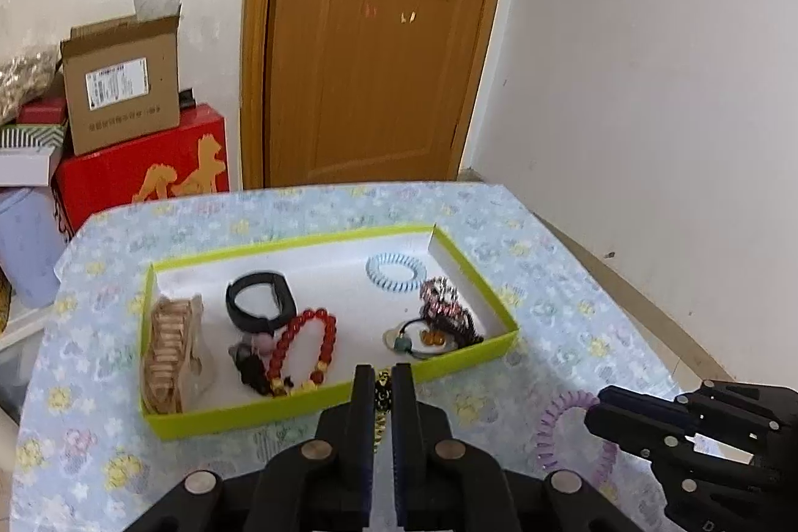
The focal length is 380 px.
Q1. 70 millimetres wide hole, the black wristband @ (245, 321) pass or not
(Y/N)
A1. Y

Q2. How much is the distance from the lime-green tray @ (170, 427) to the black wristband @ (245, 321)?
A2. 103 millimetres

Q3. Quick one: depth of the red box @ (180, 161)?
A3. 710 millimetres

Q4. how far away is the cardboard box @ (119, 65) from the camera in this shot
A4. 501 millimetres

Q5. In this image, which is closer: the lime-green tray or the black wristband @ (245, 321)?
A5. the lime-green tray

